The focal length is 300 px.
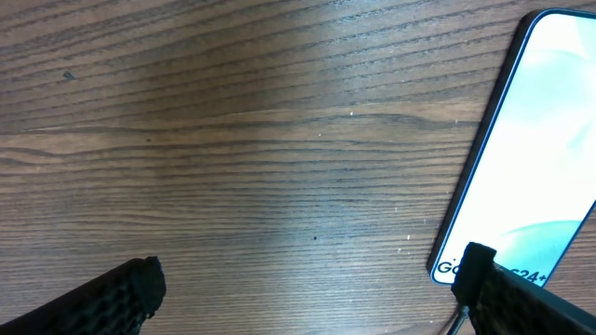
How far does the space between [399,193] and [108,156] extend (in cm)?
16.4

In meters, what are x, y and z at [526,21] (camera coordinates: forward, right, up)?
(0.135, 0.103, 0.066)

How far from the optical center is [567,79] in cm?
14.0

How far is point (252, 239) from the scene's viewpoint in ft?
0.614

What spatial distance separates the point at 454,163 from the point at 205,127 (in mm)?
137

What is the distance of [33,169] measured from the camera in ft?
0.548

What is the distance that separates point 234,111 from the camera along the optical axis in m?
0.154

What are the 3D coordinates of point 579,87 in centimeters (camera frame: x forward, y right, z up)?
(14.2, 13.3, 3.8)

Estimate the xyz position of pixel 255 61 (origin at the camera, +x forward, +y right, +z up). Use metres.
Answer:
(0.145, -0.020, 0.051)

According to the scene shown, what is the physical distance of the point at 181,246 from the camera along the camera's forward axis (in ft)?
0.621

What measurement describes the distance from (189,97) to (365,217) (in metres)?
0.119

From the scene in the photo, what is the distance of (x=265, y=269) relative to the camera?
0.647 ft

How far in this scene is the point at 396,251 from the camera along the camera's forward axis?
192 millimetres

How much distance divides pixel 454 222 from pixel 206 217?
0.146m

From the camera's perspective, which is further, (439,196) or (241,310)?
(241,310)

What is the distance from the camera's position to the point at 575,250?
0.193 metres

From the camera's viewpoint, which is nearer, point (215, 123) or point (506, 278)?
point (506, 278)

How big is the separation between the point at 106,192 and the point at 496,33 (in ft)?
0.721

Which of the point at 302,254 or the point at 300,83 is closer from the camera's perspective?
the point at 300,83

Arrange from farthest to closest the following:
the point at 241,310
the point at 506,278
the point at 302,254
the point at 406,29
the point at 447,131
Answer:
the point at 241,310 → the point at 302,254 → the point at 447,131 → the point at 406,29 → the point at 506,278

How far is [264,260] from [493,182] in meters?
0.141

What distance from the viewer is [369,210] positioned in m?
0.179

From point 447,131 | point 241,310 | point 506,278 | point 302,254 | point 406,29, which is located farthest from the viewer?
point 241,310
